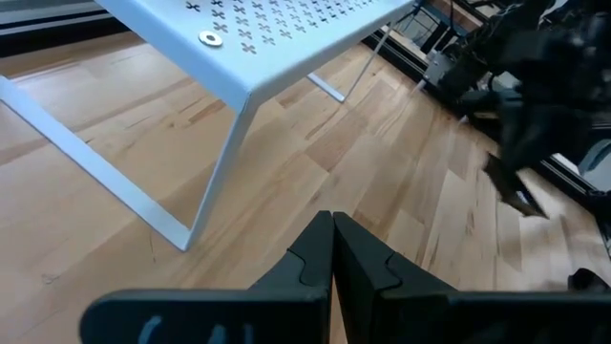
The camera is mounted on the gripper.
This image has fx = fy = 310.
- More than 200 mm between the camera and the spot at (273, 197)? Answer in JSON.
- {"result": true}
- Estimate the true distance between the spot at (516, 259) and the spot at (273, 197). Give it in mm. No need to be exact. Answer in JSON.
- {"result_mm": 329}
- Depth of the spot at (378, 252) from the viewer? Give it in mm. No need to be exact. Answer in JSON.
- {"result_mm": 74}
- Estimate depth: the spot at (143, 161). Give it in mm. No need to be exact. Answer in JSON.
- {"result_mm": 249}
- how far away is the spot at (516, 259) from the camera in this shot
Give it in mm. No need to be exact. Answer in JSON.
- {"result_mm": 392}
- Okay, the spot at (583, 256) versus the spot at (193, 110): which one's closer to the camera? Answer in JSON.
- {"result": "spot at (193, 110)"}
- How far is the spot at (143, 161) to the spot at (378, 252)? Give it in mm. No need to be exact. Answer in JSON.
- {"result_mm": 232}
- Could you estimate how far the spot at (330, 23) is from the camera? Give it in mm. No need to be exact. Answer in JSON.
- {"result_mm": 191}
